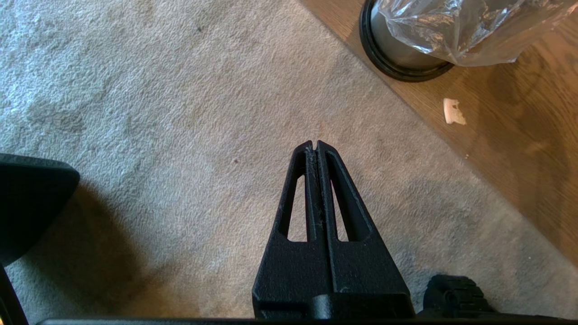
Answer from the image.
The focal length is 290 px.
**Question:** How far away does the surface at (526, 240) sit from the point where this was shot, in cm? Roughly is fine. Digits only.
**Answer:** 64

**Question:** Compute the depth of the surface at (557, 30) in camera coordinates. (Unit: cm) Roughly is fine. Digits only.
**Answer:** 62

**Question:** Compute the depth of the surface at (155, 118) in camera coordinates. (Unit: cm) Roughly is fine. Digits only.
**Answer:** 62

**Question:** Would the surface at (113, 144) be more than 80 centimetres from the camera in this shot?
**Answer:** no

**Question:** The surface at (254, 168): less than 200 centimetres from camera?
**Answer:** yes

